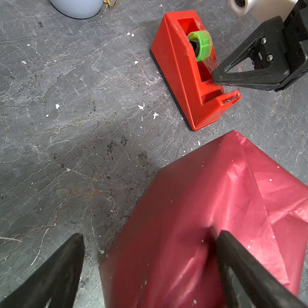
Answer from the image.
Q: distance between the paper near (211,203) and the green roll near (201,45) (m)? Roughly 0.21 meters in a straight line.
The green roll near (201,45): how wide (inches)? Looks like 1 inch.
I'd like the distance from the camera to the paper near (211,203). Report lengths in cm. Its depth is about 10 centimeters.
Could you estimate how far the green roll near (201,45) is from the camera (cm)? The camera is 23 centimeters from the green roll near (201,45).
